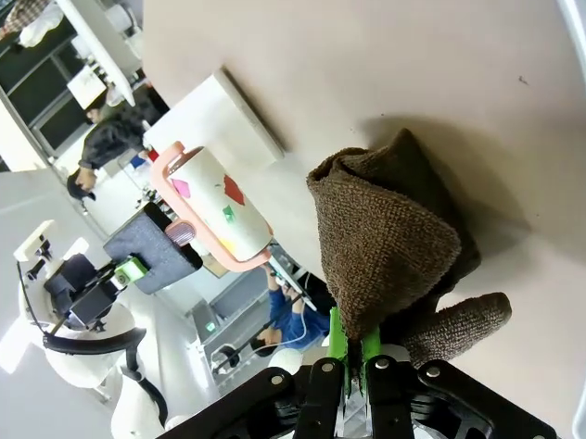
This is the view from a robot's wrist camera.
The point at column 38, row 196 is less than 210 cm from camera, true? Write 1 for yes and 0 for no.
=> 0
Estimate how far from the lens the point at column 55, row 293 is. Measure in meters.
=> 0.352 m
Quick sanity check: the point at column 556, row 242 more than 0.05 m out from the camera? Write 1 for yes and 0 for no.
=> 1
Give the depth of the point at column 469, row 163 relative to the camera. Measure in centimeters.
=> 13.9 cm
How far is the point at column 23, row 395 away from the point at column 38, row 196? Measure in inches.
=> 125.5 in
